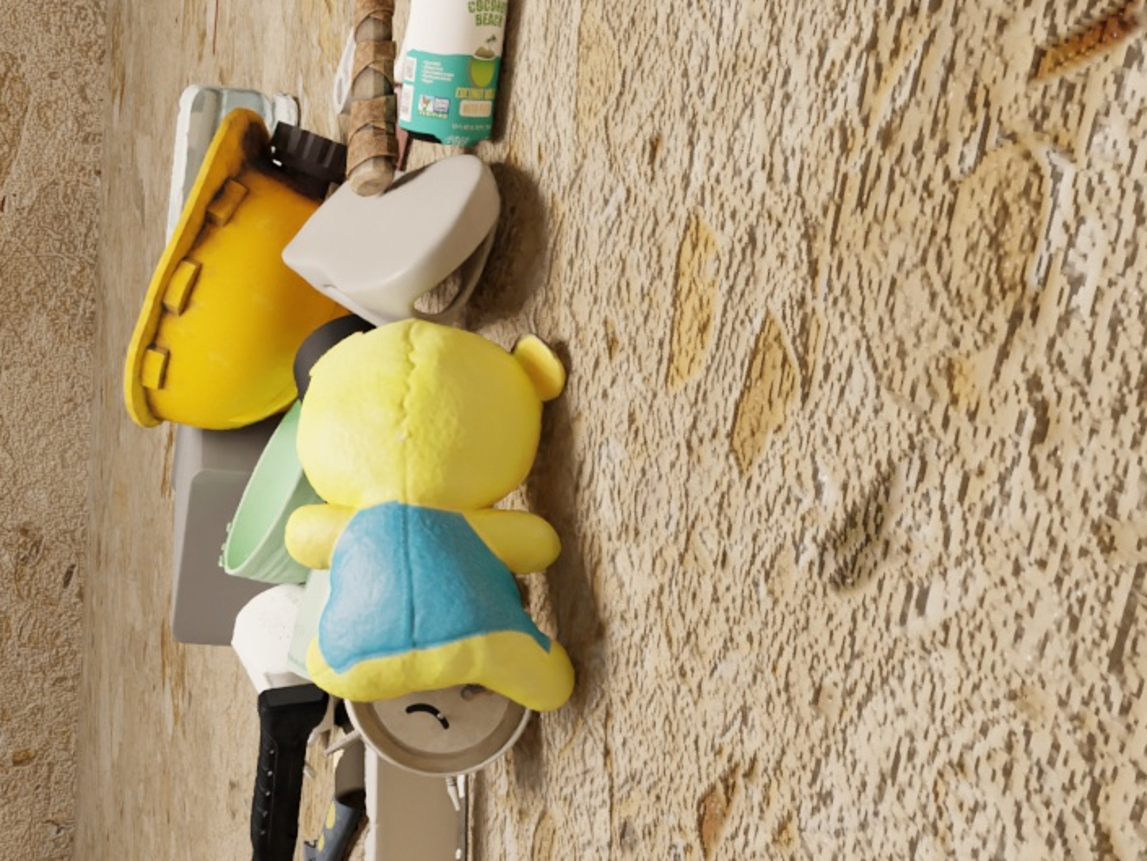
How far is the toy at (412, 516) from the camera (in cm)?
77.5
